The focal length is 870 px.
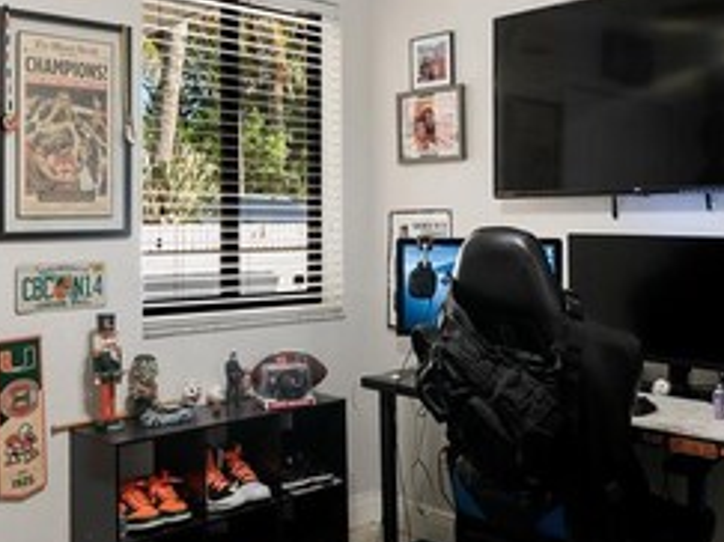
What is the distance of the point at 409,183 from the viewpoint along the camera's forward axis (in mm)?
3660

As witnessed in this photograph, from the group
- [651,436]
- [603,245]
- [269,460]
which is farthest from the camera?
[269,460]

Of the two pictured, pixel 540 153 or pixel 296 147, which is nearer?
pixel 540 153

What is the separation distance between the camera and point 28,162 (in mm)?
2814

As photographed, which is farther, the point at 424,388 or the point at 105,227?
the point at 105,227

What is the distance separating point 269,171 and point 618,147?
1420 millimetres

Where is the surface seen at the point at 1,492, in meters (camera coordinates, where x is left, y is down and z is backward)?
(1.14, 0.70, -2.82)

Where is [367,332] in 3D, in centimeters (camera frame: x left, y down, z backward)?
(-2, 26, -383)

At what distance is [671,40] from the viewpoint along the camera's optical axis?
2.67 metres

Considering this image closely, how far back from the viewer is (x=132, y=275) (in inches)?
122

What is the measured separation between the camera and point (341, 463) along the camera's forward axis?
3.39 metres

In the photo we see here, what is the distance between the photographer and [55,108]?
2861 millimetres

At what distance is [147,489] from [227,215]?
3.57ft

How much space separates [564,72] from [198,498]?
75.1 inches

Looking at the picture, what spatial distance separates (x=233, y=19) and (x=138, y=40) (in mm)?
496

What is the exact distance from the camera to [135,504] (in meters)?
2.88

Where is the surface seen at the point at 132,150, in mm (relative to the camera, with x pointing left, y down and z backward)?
(810, -430, -3063)

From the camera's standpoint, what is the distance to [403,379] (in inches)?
117

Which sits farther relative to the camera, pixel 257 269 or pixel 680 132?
pixel 257 269

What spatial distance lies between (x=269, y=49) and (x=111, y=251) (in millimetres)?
1097

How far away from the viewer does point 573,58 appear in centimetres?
296

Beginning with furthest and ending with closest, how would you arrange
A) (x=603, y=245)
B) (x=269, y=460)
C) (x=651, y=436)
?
(x=269, y=460) → (x=603, y=245) → (x=651, y=436)

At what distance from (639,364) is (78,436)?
1.84 m
